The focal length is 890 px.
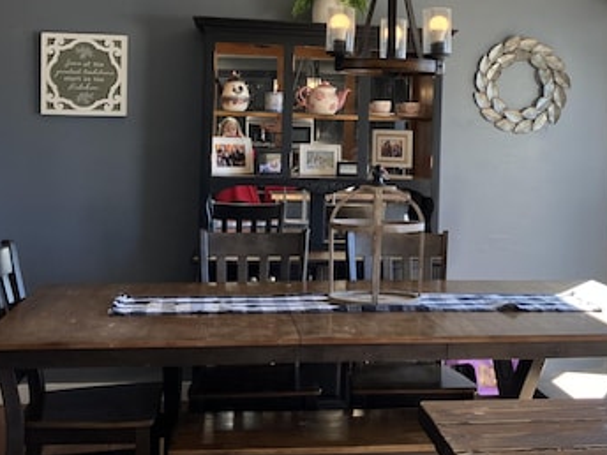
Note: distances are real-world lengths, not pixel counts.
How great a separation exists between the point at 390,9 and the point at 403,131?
1.68 metres

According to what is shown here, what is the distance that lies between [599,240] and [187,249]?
2.14 meters

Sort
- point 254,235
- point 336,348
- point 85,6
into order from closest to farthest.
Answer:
point 336,348, point 254,235, point 85,6

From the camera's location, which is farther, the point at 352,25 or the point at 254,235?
the point at 254,235

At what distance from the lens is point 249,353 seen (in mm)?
2501

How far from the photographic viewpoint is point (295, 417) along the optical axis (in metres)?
2.82

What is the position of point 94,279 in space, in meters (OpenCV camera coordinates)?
(-1.00, 0.24, 4.45)

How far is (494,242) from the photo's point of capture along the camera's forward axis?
461 cm

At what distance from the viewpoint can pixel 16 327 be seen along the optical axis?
8.68ft

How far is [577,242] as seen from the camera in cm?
466

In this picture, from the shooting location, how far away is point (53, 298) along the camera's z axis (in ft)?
10.0

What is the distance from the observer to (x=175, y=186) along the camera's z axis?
174 inches

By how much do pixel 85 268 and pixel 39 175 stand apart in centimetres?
49

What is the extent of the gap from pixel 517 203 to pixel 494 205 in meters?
0.13

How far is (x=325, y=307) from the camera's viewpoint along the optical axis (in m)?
2.90

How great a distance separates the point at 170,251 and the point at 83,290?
4.12 ft

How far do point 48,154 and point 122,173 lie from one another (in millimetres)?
351

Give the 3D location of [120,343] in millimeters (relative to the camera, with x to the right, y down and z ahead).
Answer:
(-484, 305, 2484)

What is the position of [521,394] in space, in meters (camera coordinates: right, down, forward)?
(0.70, 0.54, 2.89)

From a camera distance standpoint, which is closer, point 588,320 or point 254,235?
point 588,320

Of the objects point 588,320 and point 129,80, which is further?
point 129,80

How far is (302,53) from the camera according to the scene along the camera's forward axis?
14.2 ft

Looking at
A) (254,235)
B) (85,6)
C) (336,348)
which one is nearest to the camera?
(336,348)
